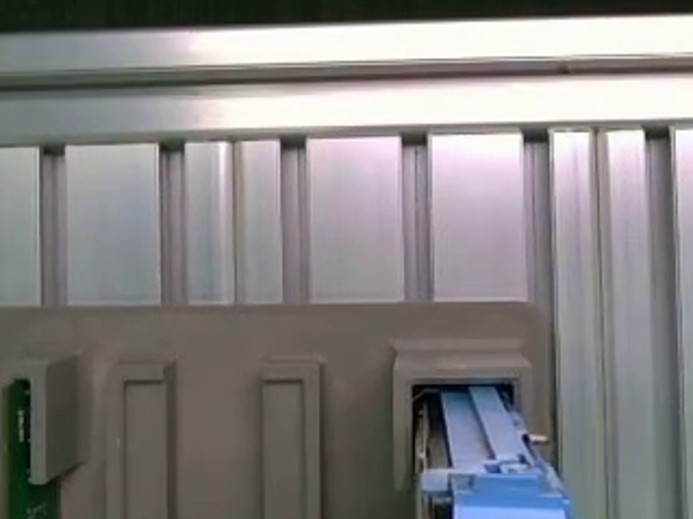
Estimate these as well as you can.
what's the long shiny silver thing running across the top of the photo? it looks like a metal rail or beam, probably aluminium.
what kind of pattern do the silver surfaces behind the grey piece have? they have straight parallel strips with darker grooves running between them.
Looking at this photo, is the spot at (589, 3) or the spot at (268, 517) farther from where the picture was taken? the spot at (589, 3)
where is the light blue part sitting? in a slot in the grey holder
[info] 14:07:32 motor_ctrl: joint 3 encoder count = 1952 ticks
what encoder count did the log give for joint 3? the log gave 1952 ticks for joint 3.
